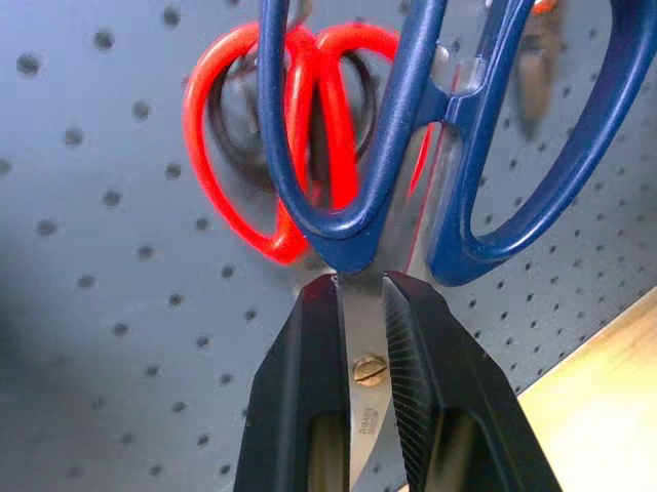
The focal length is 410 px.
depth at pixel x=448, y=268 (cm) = 9.9
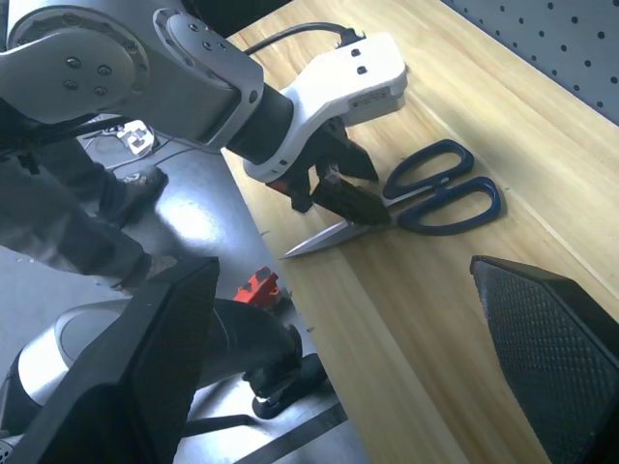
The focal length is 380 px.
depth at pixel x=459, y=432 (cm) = 23.1
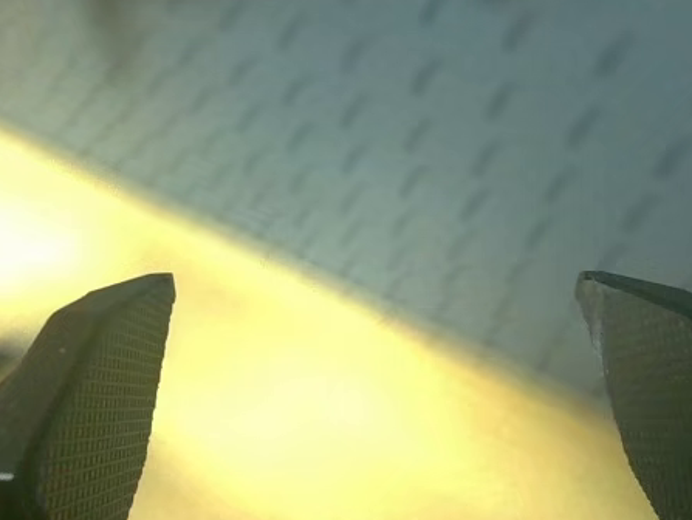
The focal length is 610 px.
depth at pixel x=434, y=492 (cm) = 26.7
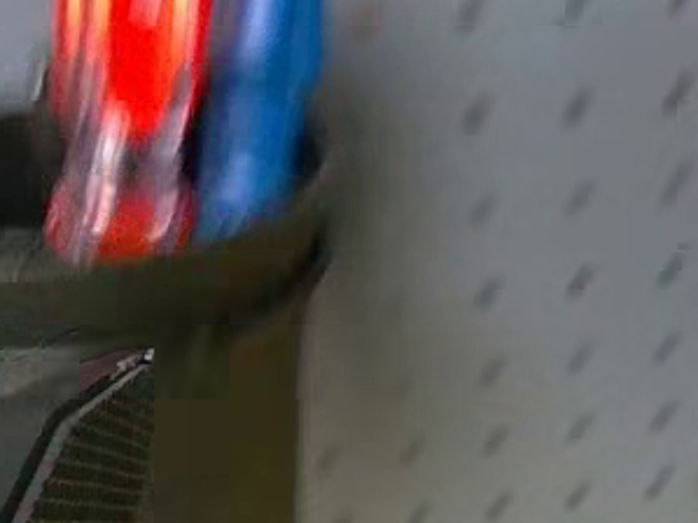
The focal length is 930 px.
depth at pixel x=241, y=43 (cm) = 15.5
